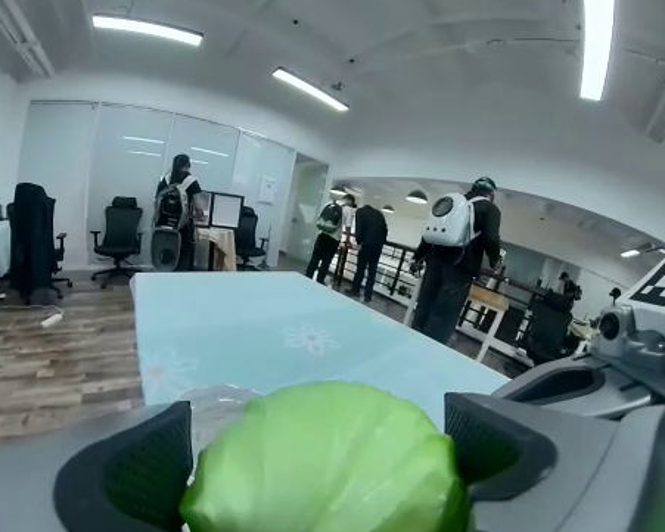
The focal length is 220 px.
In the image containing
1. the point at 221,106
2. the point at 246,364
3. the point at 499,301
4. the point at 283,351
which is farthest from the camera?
the point at 221,106

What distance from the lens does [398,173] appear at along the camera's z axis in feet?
12.582

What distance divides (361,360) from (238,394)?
1.013 ft

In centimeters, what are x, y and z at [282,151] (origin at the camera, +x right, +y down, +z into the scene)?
(-89.4, -215.5, 391.1)

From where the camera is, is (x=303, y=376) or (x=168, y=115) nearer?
(x=303, y=376)

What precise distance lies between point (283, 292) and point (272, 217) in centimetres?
356.3

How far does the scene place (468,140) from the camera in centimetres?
301.0

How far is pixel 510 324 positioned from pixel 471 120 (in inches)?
122.99

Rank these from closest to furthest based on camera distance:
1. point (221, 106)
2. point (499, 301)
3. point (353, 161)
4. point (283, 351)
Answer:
1. point (283, 351)
2. point (499, 301)
3. point (221, 106)
4. point (353, 161)

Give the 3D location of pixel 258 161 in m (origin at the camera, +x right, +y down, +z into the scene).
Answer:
(-1.249, -1.855, 3.648)

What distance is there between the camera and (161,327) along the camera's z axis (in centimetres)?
42.7

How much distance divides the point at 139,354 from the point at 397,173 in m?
4.264

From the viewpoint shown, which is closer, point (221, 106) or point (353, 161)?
point (221, 106)

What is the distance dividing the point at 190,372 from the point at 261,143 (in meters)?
4.130

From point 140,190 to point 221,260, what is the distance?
1.575m

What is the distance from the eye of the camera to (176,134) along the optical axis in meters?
2.606

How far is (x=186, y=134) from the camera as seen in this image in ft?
8.885

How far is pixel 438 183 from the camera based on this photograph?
349.0 centimetres

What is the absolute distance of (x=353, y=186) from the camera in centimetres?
486.9

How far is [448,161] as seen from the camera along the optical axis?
10.627ft

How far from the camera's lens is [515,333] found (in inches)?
105.29

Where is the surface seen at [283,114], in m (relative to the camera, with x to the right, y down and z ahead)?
(-0.839, -2.816, 3.707)

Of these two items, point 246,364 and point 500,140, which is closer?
point 246,364
